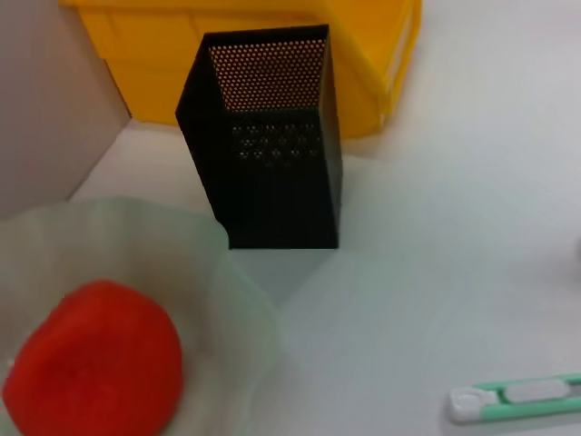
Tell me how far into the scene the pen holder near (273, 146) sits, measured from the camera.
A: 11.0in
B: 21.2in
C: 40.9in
A
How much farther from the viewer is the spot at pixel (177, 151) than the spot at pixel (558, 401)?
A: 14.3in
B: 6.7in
B
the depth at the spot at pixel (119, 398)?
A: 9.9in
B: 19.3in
A
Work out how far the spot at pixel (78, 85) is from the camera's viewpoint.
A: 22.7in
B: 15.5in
B
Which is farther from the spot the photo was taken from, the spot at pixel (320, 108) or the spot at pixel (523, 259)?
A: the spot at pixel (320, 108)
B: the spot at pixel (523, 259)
B
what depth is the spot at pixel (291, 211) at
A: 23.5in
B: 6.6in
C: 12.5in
C
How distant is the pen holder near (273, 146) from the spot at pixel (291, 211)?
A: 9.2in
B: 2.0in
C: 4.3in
B
